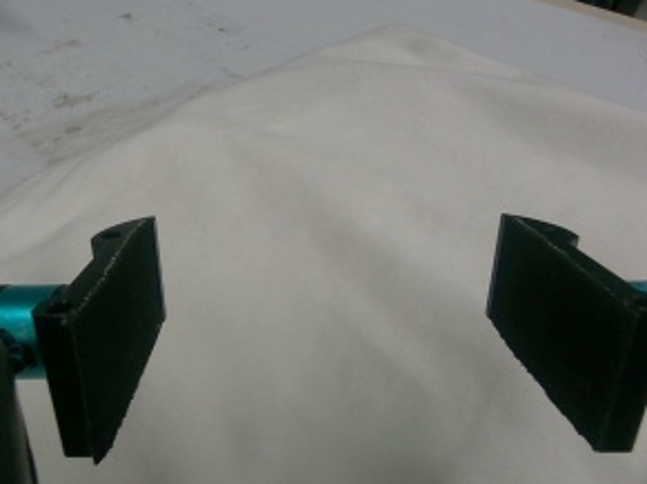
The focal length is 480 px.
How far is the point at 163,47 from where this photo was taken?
0.974ft

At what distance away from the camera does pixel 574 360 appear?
0.273 ft

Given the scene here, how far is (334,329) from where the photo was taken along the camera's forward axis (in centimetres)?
16.2

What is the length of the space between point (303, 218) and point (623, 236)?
130mm

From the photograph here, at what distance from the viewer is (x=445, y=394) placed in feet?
0.474

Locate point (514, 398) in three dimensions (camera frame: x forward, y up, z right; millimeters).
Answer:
(140, -44, 53)

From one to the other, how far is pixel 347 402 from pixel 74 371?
0.311 feet

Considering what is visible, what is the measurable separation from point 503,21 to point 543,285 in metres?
0.312

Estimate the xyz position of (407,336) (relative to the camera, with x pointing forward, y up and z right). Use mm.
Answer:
(160, -31, 27)

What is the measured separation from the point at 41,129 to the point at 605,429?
0.257m

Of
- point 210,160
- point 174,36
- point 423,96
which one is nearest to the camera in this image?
point 210,160

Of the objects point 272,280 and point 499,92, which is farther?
point 499,92

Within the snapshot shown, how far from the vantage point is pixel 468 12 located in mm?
353

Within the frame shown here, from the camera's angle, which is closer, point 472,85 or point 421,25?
point 472,85

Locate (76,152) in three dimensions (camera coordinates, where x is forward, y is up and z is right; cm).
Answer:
(22.1, 4.3, -11.8)

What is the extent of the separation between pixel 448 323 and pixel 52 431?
4.79 inches

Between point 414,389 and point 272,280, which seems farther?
point 272,280

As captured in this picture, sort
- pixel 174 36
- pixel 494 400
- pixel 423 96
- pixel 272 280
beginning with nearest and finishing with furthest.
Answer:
1. pixel 494 400
2. pixel 272 280
3. pixel 423 96
4. pixel 174 36

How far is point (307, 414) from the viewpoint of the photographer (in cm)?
13.9

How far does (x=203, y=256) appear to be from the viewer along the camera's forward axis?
17.7 cm

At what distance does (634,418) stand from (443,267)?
0.101 meters

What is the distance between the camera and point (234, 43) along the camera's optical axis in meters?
0.305

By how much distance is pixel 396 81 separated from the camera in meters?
0.261
